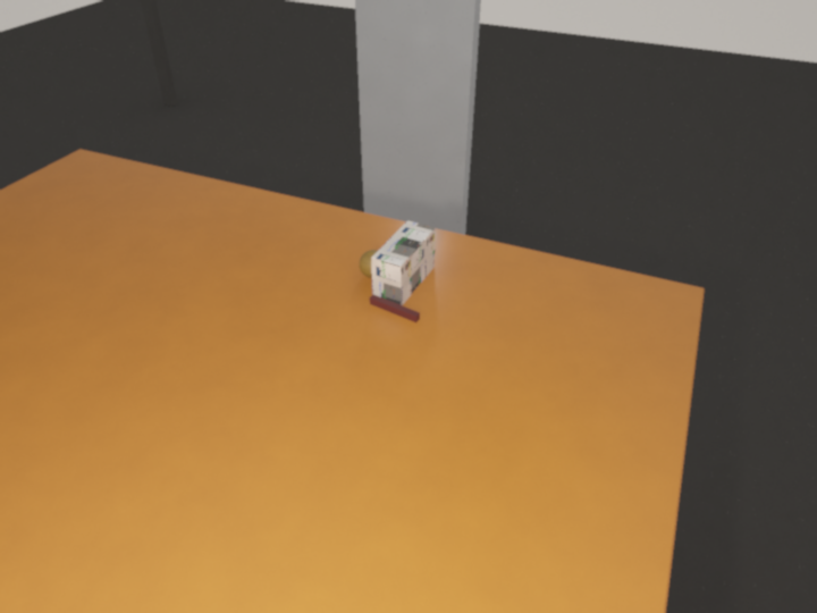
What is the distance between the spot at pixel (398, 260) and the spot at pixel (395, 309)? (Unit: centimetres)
6.4
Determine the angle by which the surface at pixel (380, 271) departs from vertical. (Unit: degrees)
0
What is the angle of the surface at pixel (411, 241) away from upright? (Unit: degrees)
90
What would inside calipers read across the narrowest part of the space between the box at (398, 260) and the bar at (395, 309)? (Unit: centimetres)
0.5
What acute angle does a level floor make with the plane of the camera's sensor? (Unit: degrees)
52
